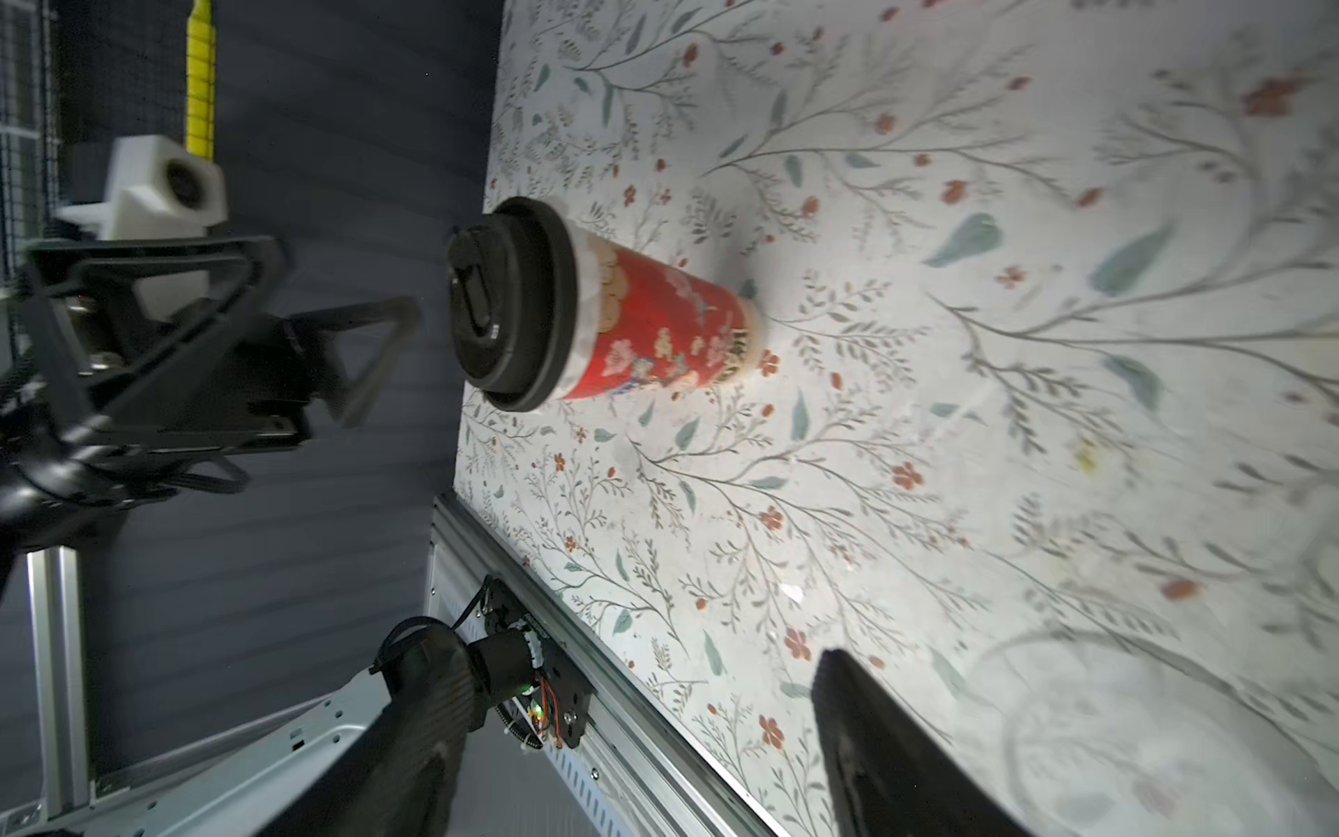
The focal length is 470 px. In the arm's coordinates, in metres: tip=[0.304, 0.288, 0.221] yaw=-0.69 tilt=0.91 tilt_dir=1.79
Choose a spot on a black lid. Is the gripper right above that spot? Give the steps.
Black lid: pixel (513, 266)
Where the gripper would land: (940, 531)
Gap right in the picture ≈ -0.098 m
Gap up in the picture ≈ 0.107 m
Picture right, in the arm's axes = (cos(yaw), sin(yaw)) = (cos(-0.69), sin(-0.69)) = (0.771, -0.637)
Picture up, in the arm's axes = (-sin(yaw), cos(yaw)) = (0.637, 0.771)
Move = gap right · picture right + gap up · picture up = -0.098 · (0.771, -0.637) + 0.107 · (0.637, 0.771) = (-0.007, 0.145) m
Target = tip + move = (0.304, 0.288) + (-0.007, 0.145) = (0.297, 0.433) m
Distance to move = √((-0.007)² + 0.145²) = 0.145 m
Lined up (within 0.02 m)? 0.145 ≥ 0.02, so no
